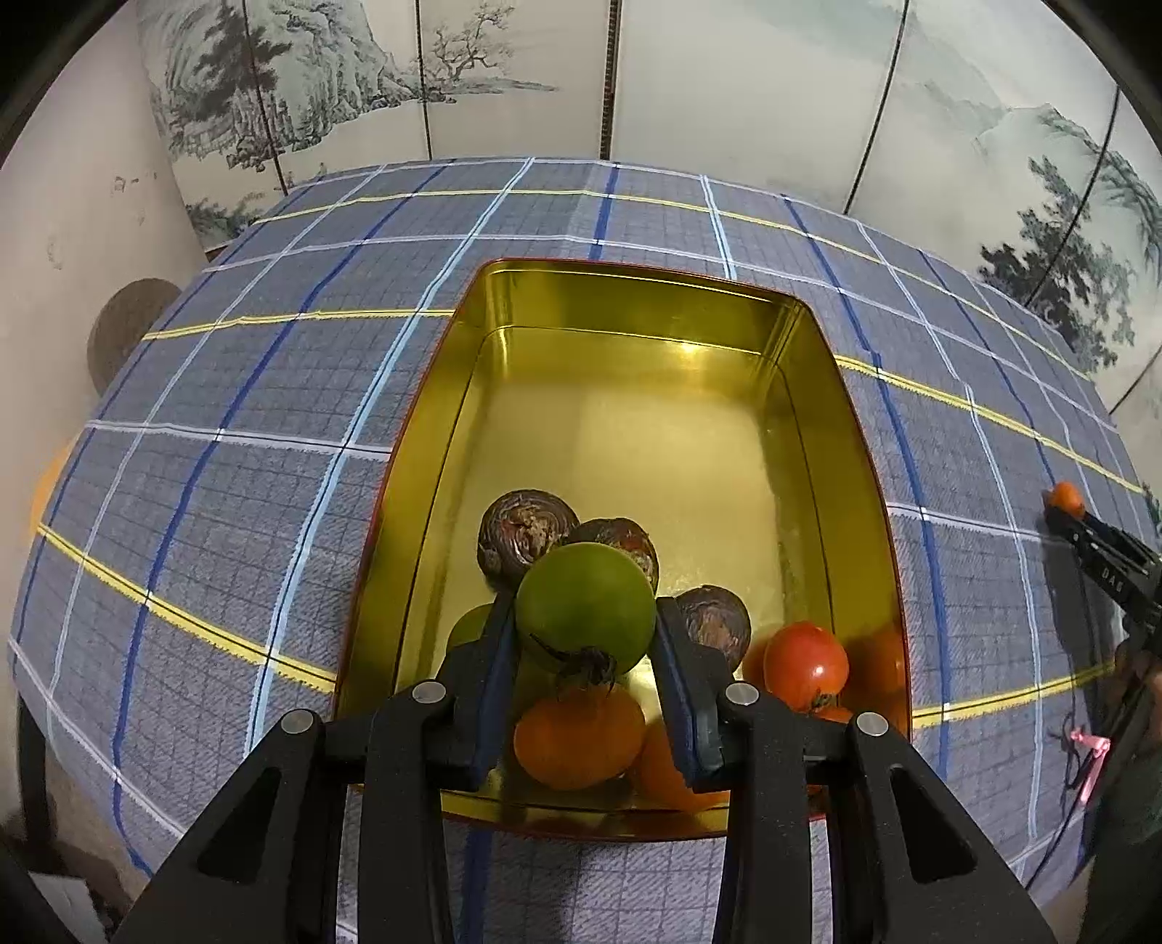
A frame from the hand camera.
The true width of the green fruit located at (582, 601) is 33 millimetres.
The distance between the lens and the green fruit located at (582, 601) is 97 millimetres.
